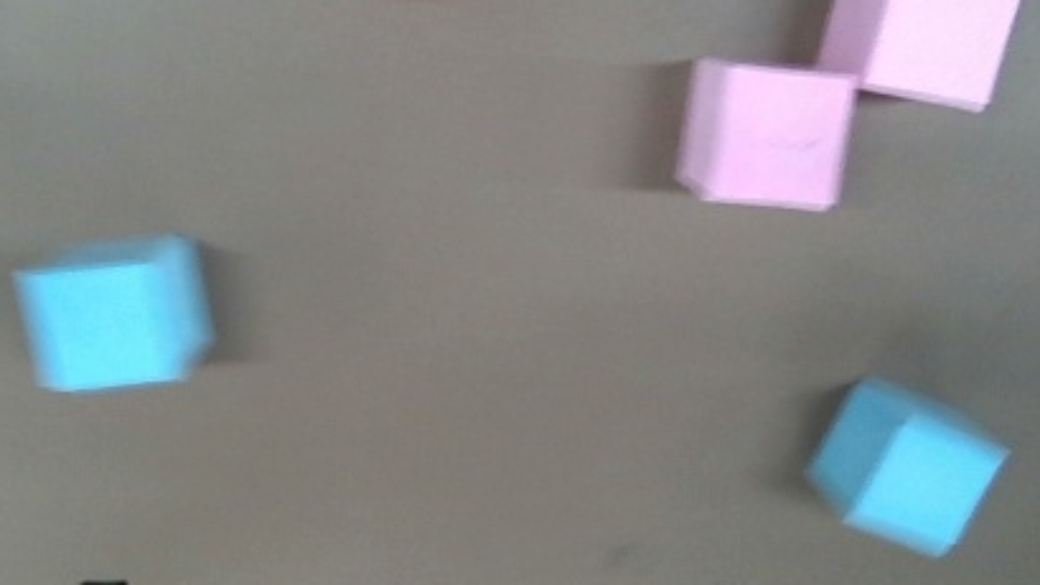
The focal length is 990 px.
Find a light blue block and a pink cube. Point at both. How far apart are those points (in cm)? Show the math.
Light blue block: at (901, 464), depth ≈ 48.9 cm
Pink cube: at (919, 29), depth ≈ 44.5 cm
Gap in the image plane ≈ 20.6 cm
Depth gap = 48.9 − 44.5 = 4.4 cm
Distance = √(gap in the image plane² + depth gap²) = √(20.6² + 4.4²) = 21.1 cm
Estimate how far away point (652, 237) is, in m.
0.530
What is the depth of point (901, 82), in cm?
45.2
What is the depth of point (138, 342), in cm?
47.2
